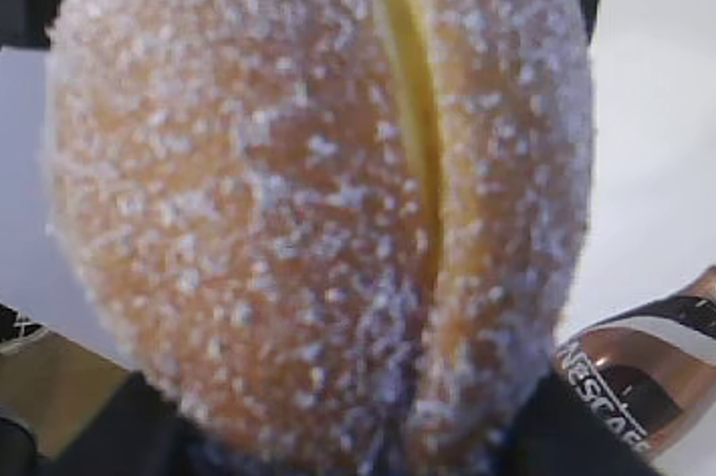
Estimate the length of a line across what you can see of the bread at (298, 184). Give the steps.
Actual size: about 5.0 cm
Edges: (49, 184), (587, 184)
Size in the image = 587 - 49 = 538 px
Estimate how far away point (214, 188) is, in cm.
8.3
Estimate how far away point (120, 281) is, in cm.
8.8
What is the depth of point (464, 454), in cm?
8.7
